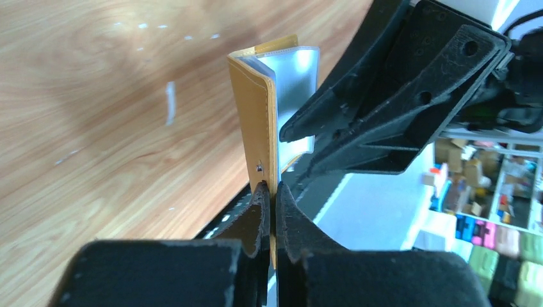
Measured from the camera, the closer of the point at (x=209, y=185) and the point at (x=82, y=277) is the point at (x=82, y=277).
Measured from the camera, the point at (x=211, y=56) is 24 centimeters away.
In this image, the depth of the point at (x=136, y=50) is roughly 19 centimeters.
